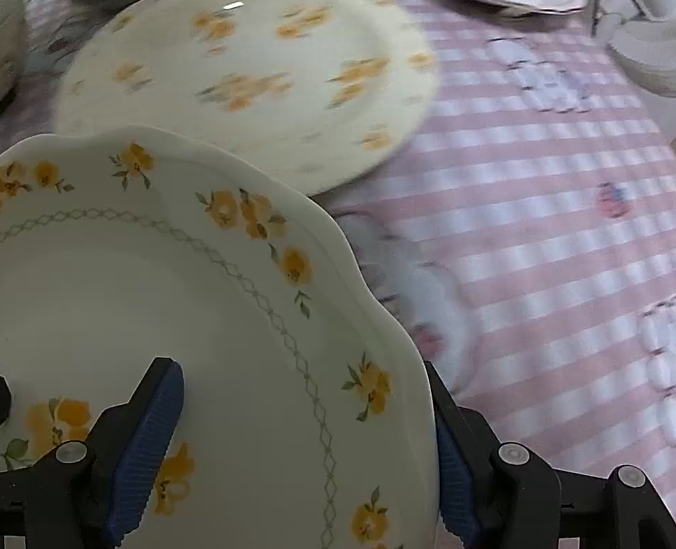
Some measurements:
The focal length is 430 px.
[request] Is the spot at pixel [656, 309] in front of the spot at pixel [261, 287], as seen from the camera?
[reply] Nope
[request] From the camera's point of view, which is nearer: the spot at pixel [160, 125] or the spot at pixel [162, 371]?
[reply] The spot at pixel [162, 371] is closer.
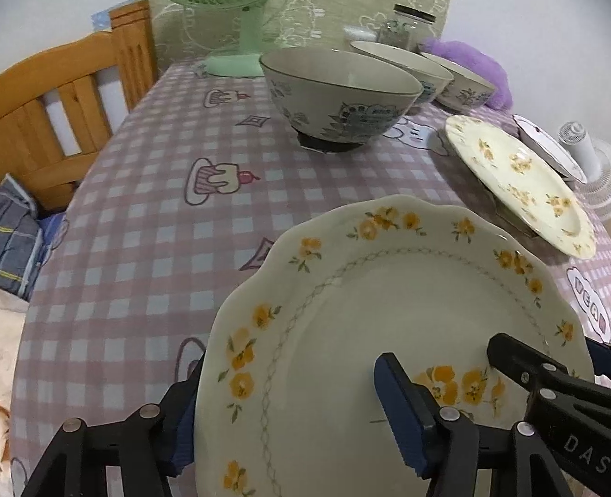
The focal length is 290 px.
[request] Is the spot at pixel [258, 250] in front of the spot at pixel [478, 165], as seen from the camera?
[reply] Yep
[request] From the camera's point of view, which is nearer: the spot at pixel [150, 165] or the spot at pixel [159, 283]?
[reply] The spot at pixel [159, 283] is closer.
